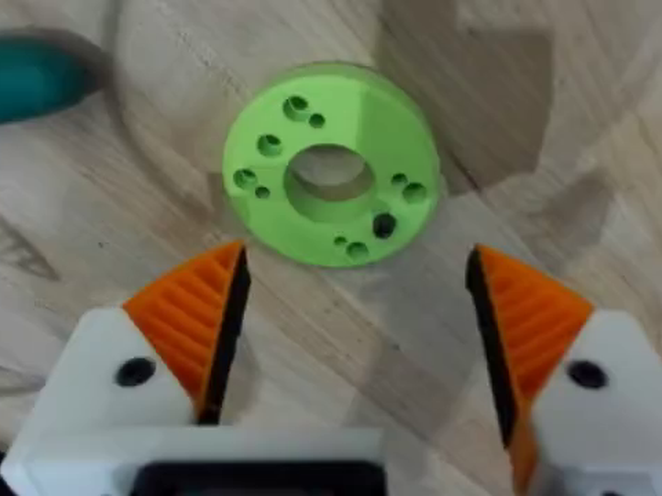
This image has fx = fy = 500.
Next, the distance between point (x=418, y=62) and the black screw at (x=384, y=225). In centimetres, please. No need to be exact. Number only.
7
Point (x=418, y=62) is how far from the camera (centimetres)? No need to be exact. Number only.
19
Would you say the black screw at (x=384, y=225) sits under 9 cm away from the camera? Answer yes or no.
no
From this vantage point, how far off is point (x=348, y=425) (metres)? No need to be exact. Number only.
0.33
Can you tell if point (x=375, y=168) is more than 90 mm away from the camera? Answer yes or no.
yes
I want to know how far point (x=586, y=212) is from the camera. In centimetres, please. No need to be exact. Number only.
22
